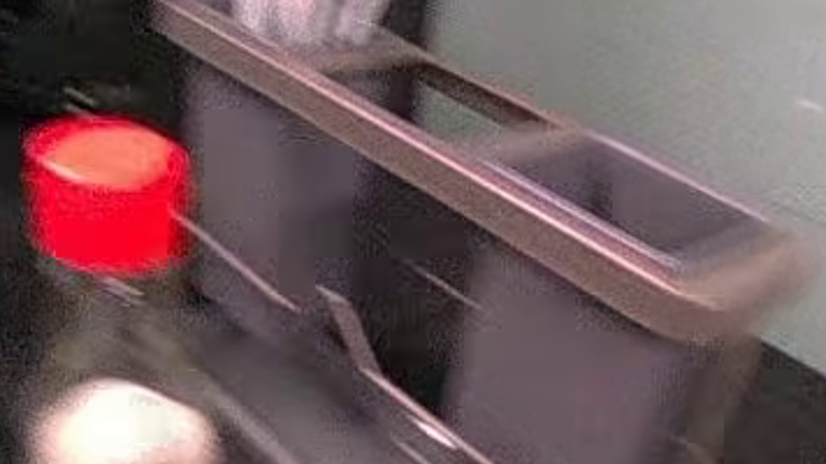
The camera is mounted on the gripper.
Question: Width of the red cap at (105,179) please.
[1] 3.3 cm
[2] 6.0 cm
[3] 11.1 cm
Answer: [1] 3.3 cm

